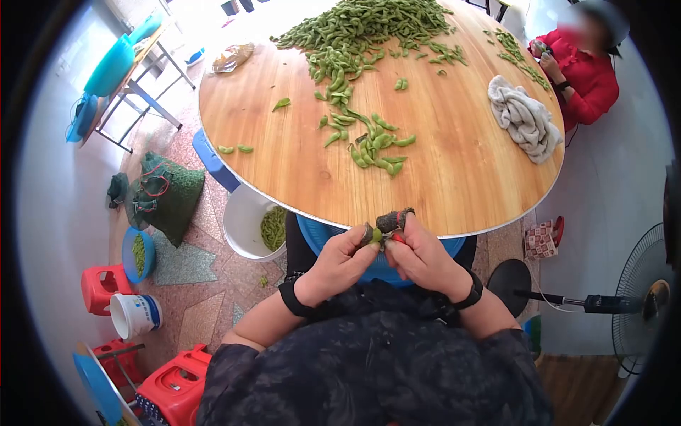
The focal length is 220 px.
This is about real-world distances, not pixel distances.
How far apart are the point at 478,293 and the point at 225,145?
1.690 ft

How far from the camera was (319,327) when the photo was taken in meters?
0.237

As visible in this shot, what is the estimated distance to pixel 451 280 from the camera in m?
0.250

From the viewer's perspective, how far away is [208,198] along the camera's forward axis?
115.3cm

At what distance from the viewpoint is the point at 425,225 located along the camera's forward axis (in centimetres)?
33.3

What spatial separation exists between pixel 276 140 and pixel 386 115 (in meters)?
0.209

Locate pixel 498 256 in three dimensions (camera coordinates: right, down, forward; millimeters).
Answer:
(870, 240, 1029)

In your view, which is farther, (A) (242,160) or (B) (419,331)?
(A) (242,160)

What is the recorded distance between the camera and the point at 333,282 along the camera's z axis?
0.265 metres

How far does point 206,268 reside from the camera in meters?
1.078

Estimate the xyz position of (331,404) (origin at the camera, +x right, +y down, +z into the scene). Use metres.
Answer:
(-0.016, 0.179, 0.148)

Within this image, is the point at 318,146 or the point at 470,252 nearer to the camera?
the point at 318,146

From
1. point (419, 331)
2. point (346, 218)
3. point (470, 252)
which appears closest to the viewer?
point (419, 331)

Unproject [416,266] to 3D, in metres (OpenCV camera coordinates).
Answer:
(0.081, 0.062, 0.248)

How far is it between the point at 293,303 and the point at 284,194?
175 millimetres

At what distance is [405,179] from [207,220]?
4.111 ft

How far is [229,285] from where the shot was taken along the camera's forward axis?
3.450ft

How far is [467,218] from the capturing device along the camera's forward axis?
332 millimetres

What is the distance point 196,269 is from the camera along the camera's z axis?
1.077 metres

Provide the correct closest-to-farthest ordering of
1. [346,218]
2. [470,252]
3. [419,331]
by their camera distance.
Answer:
[419,331], [346,218], [470,252]

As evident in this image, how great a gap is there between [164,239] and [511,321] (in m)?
1.806

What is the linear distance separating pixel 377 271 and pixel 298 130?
314mm
